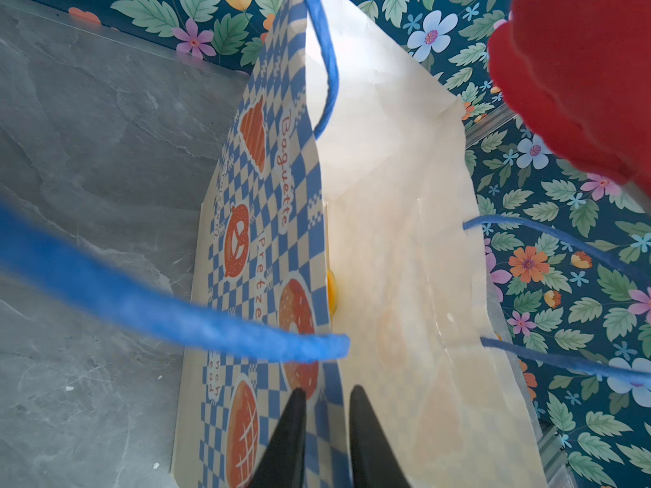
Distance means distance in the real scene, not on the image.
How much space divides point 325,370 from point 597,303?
0.770m

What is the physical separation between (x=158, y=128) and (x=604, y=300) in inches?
34.70

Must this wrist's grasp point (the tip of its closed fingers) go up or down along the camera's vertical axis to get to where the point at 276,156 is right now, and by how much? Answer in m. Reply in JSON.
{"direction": "up", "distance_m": 0.091}

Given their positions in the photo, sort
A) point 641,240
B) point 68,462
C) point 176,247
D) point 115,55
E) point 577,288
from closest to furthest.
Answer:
point 68,462, point 176,247, point 115,55, point 641,240, point 577,288

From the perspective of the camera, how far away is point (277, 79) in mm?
139

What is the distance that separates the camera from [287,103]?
0.408 ft

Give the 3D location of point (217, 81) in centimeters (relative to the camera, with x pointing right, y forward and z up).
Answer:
(-17.4, 44.3, 24.5)

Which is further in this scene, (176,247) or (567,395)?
(567,395)

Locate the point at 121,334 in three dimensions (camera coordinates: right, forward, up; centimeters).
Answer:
(-20.7, 27.9, -8.6)

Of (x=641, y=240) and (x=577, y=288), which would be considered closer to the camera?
(x=641, y=240)

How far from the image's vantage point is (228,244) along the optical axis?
194mm

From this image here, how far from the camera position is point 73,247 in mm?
282

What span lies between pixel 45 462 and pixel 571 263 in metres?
0.893

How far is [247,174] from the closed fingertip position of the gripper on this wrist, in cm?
13.0

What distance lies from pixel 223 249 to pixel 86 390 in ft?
0.649

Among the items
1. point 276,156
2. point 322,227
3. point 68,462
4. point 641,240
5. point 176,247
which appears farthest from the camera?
point 641,240

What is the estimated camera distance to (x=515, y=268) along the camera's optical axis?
27.53 inches

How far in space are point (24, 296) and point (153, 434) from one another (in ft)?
0.557

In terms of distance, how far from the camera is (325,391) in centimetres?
8.4

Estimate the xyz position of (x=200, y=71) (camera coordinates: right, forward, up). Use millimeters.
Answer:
(-196, 432, 254)

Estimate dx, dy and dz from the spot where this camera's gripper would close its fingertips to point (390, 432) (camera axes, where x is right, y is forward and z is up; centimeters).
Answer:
(5.3, 13.0, -9.6)

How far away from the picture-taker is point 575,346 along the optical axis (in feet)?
1.977

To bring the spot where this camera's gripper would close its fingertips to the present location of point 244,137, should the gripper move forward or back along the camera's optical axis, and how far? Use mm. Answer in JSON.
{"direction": "forward", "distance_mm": 89}

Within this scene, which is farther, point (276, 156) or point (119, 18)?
point (119, 18)

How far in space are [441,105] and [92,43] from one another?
0.441 m

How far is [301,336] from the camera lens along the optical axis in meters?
0.091

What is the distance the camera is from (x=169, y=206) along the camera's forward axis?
34.1 centimetres
